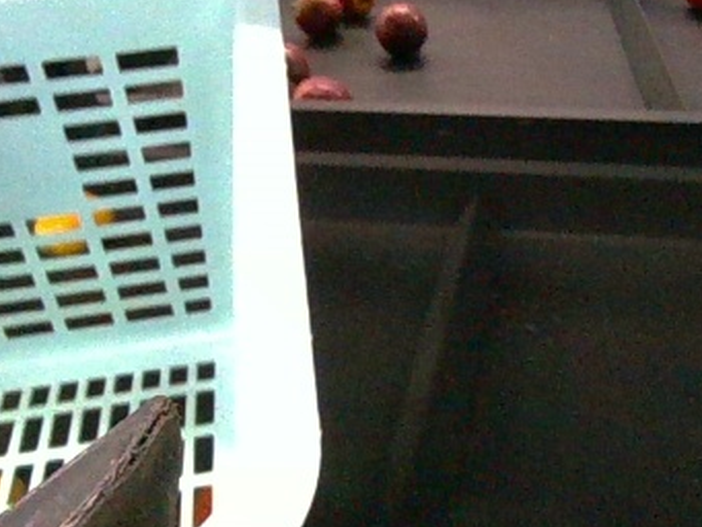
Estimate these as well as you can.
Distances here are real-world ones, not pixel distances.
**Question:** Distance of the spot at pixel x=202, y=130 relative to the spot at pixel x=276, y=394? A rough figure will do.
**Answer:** The actual distance between the spot at pixel x=276, y=394 and the spot at pixel x=202, y=130 is close to 219 millimetres.

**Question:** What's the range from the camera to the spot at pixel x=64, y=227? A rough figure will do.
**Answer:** By my estimate, the spot at pixel x=64, y=227 is 409 millimetres from the camera.

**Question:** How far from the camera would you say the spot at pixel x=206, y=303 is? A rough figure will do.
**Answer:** The z-distance from the camera to the spot at pixel x=206, y=303 is 445 millimetres.

